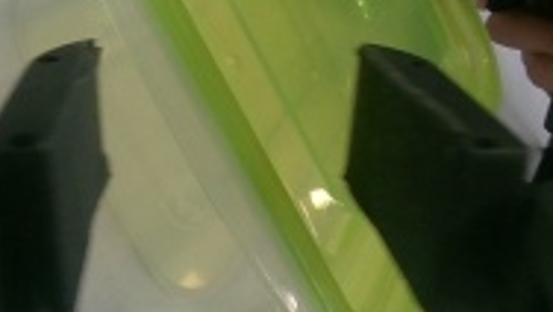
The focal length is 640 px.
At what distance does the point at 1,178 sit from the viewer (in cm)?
7.1

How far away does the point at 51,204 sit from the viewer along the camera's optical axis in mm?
73

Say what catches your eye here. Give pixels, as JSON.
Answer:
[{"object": "container", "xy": [269, 54]}]

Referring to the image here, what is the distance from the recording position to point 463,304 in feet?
0.30

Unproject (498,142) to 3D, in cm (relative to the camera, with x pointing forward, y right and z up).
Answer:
(8.5, 2.7, 0.2)

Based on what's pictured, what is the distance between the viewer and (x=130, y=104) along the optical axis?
0.15m

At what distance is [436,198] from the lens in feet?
0.30

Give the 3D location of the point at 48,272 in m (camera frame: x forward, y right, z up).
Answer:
(0.076, -0.028, -0.014)

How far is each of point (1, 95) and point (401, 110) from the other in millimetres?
78

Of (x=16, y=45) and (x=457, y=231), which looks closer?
(x=457, y=231)

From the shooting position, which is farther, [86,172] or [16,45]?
[16,45]

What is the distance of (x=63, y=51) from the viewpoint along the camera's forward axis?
0.10 m

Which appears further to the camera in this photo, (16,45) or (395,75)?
(16,45)

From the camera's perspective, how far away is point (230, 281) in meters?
0.17

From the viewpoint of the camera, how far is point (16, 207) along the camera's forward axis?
2.83 inches

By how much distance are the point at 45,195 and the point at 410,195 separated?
53mm

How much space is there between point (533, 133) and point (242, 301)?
349 millimetres
